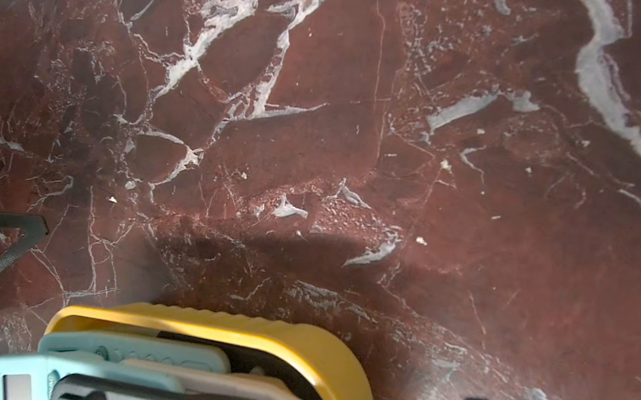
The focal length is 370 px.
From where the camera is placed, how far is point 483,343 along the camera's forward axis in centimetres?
19.6

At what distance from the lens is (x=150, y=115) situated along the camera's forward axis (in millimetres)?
294

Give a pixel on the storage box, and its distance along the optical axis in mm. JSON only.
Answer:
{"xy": [336, 369], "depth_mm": 177}

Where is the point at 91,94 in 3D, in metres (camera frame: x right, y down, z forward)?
(-0.217, -0.093, 0.327)

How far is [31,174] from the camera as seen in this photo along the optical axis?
36.9cm

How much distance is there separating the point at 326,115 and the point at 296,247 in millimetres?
81

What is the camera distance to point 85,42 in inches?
13.00

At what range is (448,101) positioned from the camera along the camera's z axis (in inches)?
8.04

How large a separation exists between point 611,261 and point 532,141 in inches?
2.36

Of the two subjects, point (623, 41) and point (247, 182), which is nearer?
point (623, 41)

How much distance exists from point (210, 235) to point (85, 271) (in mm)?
161

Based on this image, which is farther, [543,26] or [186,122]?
[186,122]

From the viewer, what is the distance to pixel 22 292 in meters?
0.38

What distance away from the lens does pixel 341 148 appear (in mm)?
228

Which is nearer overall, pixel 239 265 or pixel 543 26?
pixel 543 26

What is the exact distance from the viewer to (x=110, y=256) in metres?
0.31

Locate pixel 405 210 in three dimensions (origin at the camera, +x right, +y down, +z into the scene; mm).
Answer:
(46, 6, 212)

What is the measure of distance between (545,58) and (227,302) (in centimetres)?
23.1
